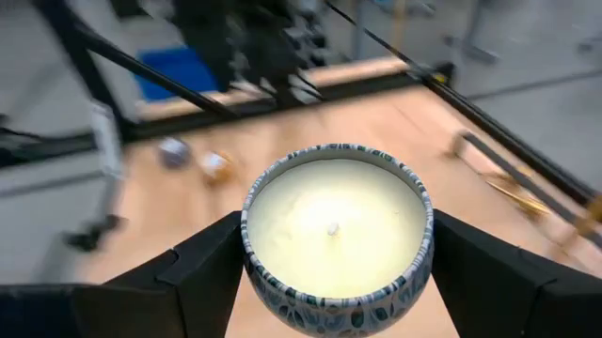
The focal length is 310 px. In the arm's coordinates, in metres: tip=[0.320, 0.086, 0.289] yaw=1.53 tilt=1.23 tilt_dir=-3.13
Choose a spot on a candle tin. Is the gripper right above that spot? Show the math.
Candle tin: at (336, 230)
Where the gripper would land: (331, 222)
Offset right in the picture ≈ 0.001 m
Offset up in the picture ≈ -0.010 m
Picture right, in the arm's axes = (cos(yaw), sin(yaw)) = (cos(1.53), sin(1.53)) = (0.041, 0.999)
Picture up, in the arm's axes = (-sin(yaw), cos(yaw)) = (-0.999, 0.041)
Move = offset right × picture right + offset up × picture up = 0.001 × (0.041, 0.999) + (-0.010) × (-0.999, 0.041) = (0.010, 0.001) m
Goal = tip + move = (0.320, 0.086) + (0.010, 0.001) = (0.330, 0.087) m
Distance to move = √(0.010² + 0.001²) = 0.010 m
Lined up (within 0.02 m)? 0.010 < 0.02, so yes
